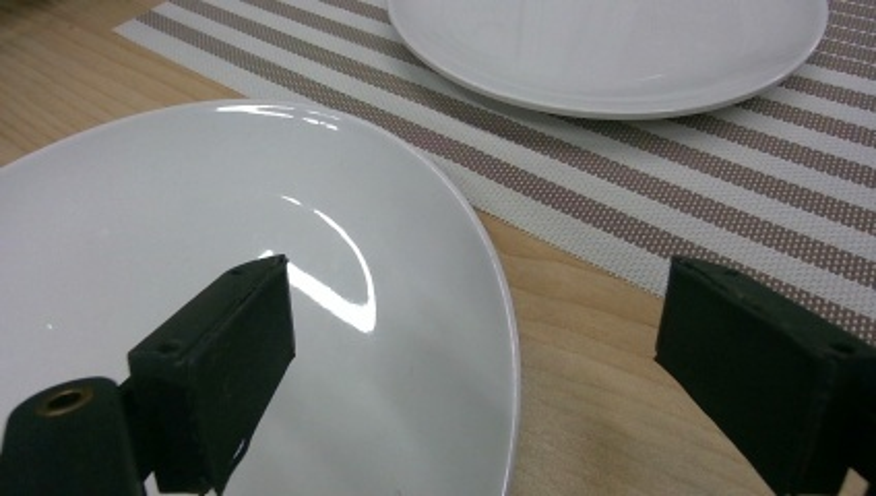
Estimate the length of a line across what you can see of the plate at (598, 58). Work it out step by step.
True span ≈ 15.1 cm
Opposite edges: (422, 59), (804, 59)
Span in the image = 804 − 422 = 382 px
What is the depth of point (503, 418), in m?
0.103
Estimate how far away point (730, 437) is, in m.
0.077
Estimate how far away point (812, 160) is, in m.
0.171
